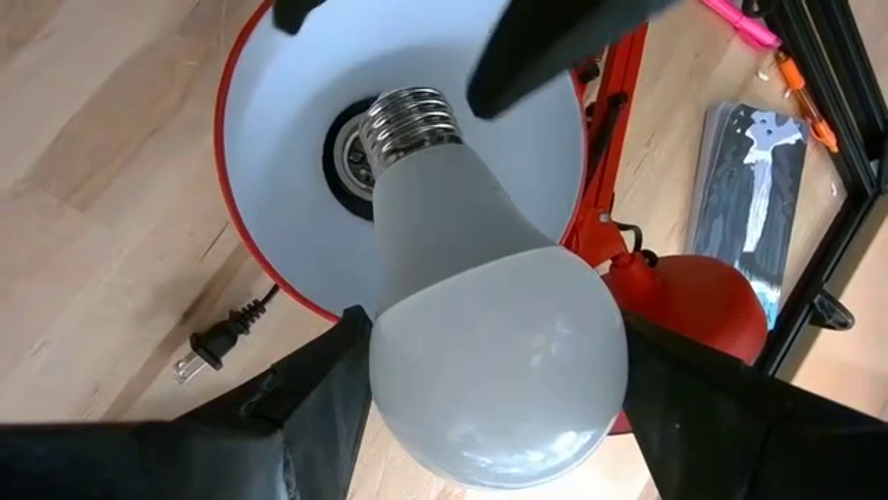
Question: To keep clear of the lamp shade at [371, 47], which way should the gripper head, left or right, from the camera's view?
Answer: Right.

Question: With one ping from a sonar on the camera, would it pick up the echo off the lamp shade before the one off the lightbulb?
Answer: No.

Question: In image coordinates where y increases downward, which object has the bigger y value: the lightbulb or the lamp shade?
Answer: The lightbulb.

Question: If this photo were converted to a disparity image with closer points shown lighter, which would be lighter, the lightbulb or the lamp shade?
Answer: The lightbulb.

